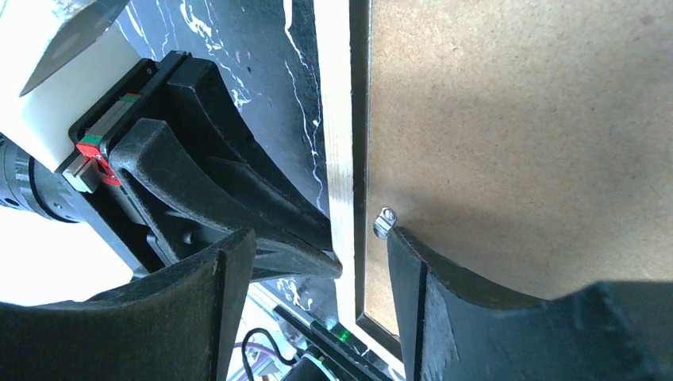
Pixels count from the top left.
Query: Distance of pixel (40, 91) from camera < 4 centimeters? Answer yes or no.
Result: No.
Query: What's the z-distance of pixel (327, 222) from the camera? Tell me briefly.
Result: 19.0 centimeters from the camera.
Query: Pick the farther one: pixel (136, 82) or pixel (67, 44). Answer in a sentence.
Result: Pixel (136, 82) is the farther one.
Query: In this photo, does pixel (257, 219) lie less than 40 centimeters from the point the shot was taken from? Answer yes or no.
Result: Yes.
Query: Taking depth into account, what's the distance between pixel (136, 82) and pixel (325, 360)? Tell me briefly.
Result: Approximately 31.9 centimeters.
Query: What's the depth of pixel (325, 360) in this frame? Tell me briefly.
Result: 35.8 centimeters, roughly.
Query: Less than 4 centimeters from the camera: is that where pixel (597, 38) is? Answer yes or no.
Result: No.
